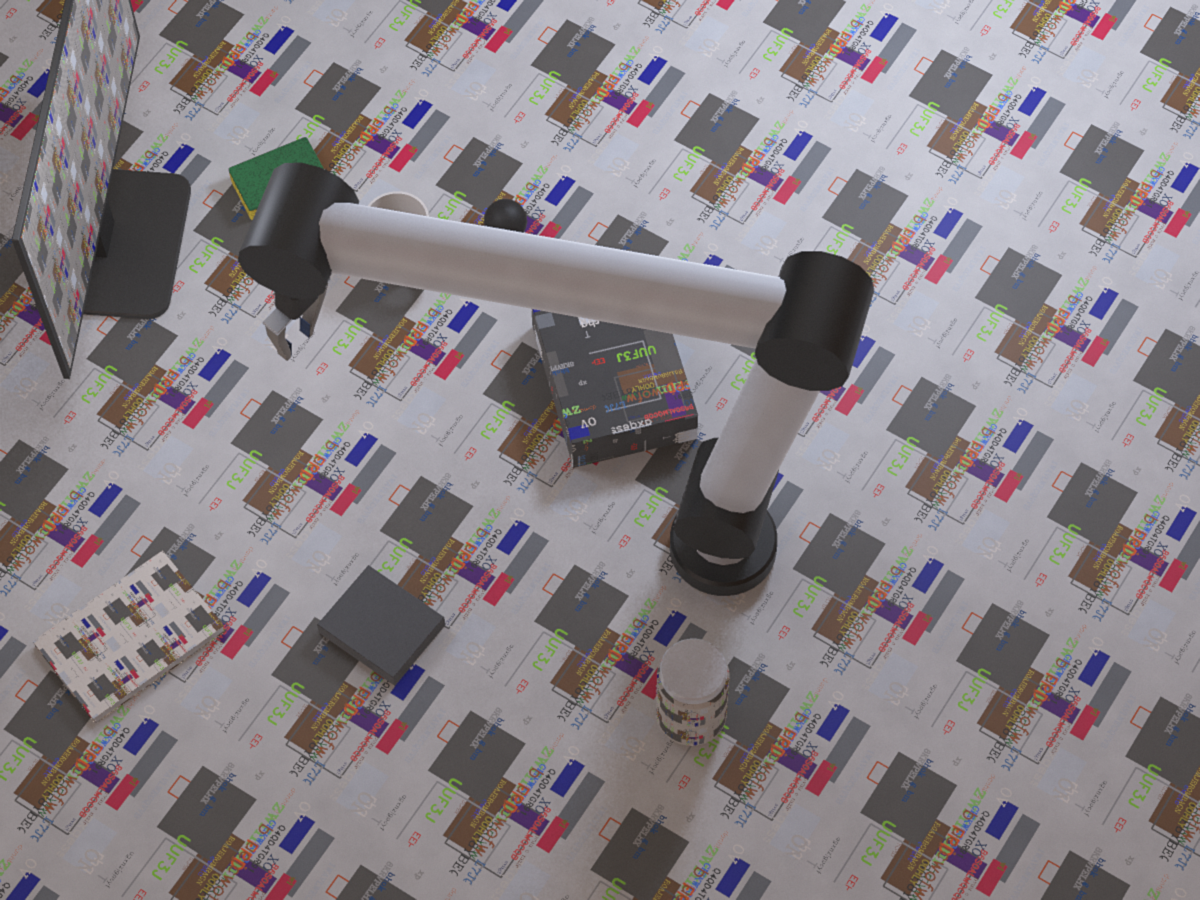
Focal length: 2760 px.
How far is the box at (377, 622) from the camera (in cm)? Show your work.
Physical size: about 12.2 cm
Edges: (341, 596), (421, 653)
Size in pixels = sqrt((421 - 341)^2 + (653 - 596)^2) = 98 px
Depth = focal length * physical size / size in pixels = 2760 * 12.2 / 98 = 343.6 cm
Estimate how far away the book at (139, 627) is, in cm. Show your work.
Physical size: about 18.9 cm
Edges: (63, 682), (193, 590)
Size in pixels = sqrt((193 - 63)^2 + (682 - 590)^2) = 159 px
Depth = focal length * physical size / size in pixels = 2760 * 18.9 / 159 = 328.1 cm
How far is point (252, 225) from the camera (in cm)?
293.0
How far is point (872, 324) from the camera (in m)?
3.52
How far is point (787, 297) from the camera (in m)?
2.81
